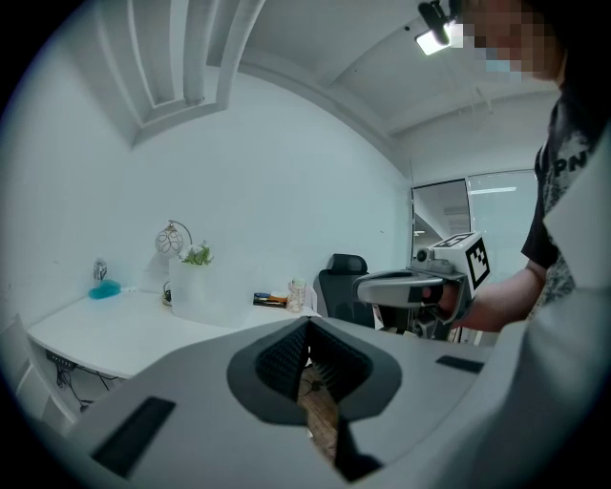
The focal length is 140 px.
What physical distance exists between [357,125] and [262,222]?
6.073 feet

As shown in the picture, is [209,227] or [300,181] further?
[300,181]

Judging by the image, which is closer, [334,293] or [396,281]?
[396,281]

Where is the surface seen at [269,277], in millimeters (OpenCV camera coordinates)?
(-239, 209, 917)

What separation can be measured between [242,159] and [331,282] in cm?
106.3

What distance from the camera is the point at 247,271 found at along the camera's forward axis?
84.2 centimetres

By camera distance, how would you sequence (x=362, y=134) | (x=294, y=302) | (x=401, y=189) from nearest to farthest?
(x=294, y=302)
(x=362, y=134)
(x=401, y=189)

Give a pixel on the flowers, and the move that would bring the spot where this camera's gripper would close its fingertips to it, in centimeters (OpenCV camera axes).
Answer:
(198, 256), offset (-51.0, -0.3, 46.9)

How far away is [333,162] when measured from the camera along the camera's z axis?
1185mm

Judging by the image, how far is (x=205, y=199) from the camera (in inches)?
27.77

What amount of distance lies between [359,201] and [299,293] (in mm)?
1093

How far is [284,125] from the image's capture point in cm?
93.0

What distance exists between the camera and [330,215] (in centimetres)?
116.9

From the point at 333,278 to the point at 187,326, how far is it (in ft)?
3.123

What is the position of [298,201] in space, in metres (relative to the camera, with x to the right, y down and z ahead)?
(-0.056, -0.315, 1.013)

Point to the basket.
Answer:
(196, 288)

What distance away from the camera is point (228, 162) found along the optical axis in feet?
2.484

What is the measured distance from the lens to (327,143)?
1150 millimetres

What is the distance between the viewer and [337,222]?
121.1cm
